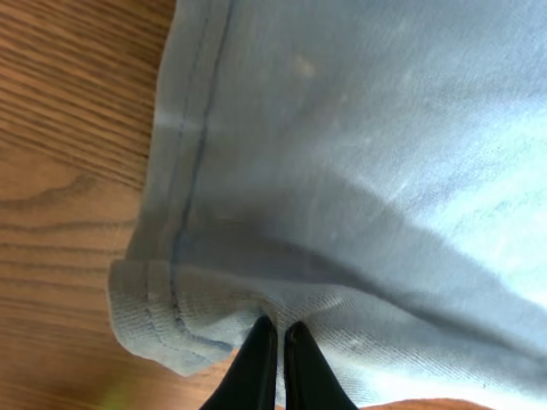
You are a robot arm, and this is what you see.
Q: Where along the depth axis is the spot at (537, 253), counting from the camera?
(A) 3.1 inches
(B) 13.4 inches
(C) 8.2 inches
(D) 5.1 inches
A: D
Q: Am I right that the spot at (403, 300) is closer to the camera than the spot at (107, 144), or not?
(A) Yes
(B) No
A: B
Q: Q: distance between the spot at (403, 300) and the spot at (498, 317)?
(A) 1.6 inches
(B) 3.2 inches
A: A
